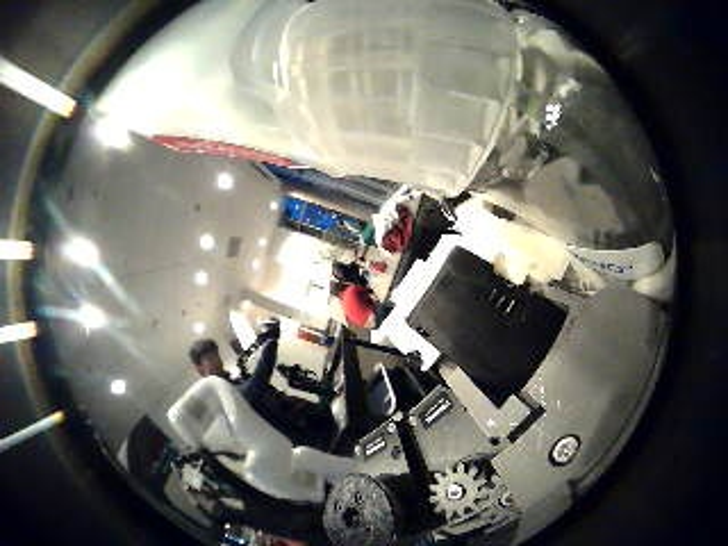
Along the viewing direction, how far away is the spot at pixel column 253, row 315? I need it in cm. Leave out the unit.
536.5
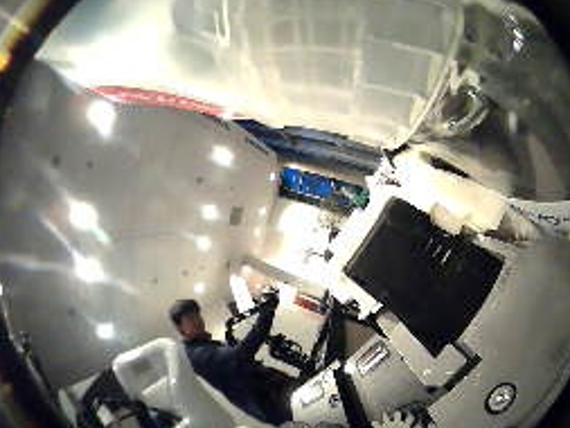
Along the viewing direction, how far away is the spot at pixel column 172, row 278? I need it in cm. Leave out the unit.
357.5
